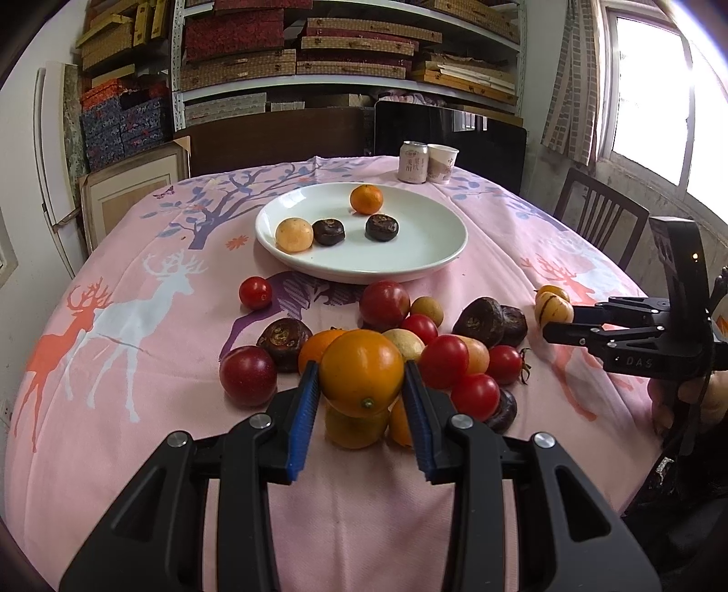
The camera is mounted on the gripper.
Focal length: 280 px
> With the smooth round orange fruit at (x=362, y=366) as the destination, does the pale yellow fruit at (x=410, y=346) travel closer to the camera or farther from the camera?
closer
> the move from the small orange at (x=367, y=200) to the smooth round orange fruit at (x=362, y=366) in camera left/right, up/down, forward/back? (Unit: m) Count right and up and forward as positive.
(-0.010, -0.164, -0.274)
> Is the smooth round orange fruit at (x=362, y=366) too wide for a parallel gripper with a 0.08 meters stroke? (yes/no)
No.
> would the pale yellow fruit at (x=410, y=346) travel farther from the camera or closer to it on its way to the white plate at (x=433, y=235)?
farther
